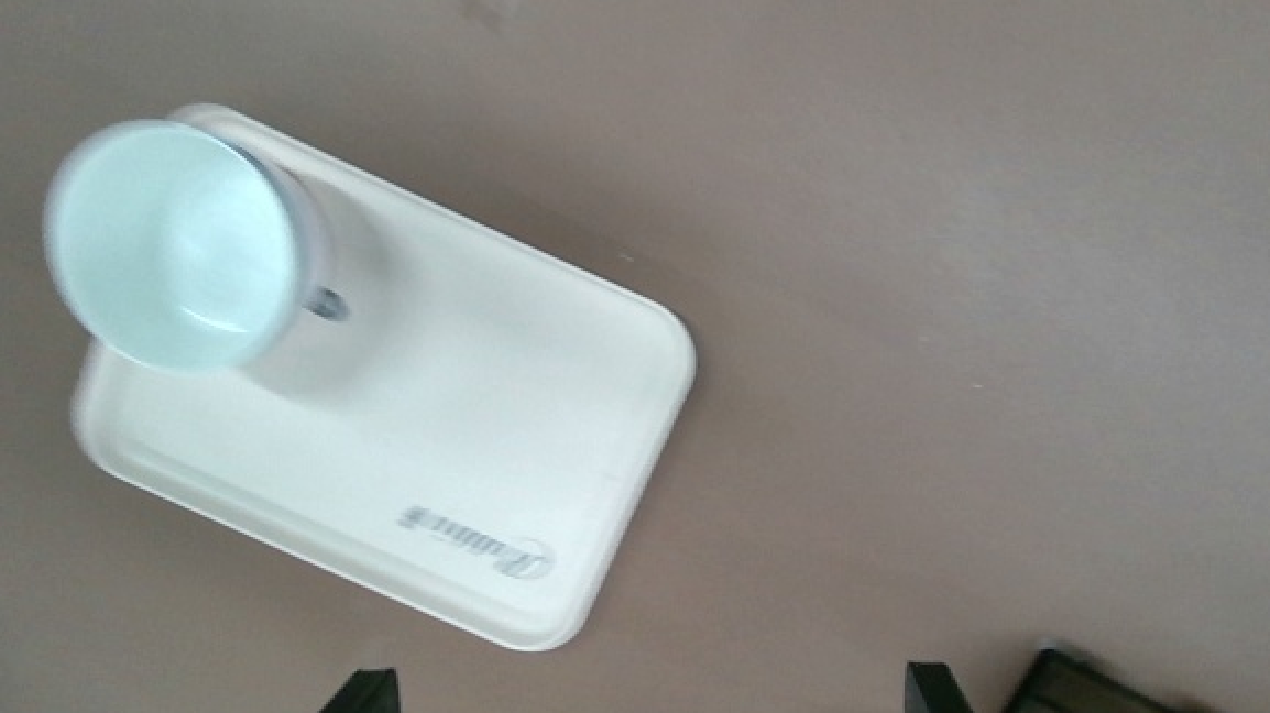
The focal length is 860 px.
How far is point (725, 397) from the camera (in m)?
0.469
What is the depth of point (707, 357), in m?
0.465
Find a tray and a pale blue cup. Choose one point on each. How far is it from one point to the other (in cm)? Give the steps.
Tray: at (507, 461), depth ≈ 47.9 cm
Pale blue cup: at (172, 243), depth ≈ 44.4 cm
Difference across the image ≈ 20.5 cm
Depth difference = 47.9 − 44.4 = 3.5 cm
Distance = √(difference across the image² + depth difference²) = √(20.5² + 3.5²) = 20.8 cm
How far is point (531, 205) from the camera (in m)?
0.452
